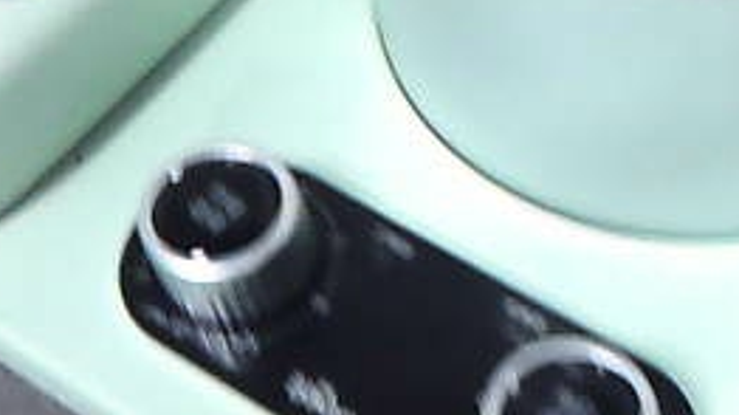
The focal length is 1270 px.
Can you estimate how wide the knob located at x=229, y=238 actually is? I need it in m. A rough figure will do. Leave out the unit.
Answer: 0.03
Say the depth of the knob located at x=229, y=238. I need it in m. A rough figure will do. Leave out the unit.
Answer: 0.26
